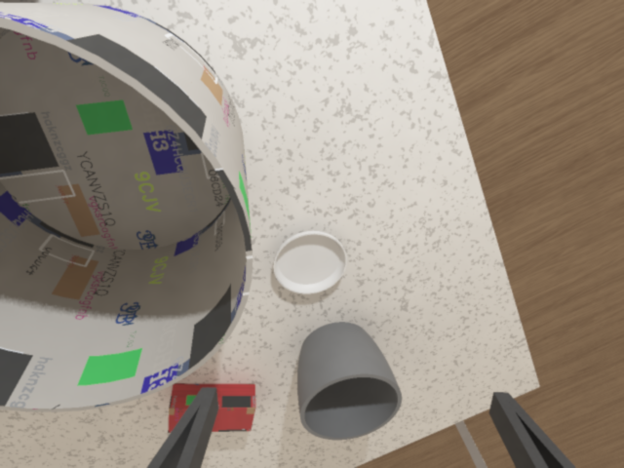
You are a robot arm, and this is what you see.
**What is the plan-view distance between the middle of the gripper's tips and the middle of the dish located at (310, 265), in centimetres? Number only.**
12.5

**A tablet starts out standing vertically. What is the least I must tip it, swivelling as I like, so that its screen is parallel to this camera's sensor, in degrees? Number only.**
57

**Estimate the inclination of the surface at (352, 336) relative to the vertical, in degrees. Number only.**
10

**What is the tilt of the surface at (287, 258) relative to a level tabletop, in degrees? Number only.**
0

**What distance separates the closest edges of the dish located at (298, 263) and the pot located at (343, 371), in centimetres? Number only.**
5.4

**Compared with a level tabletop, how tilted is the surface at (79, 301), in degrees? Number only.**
89

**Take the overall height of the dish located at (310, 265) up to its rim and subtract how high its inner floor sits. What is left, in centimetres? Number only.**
0.9

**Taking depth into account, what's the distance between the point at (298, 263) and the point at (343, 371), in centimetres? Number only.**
11.0

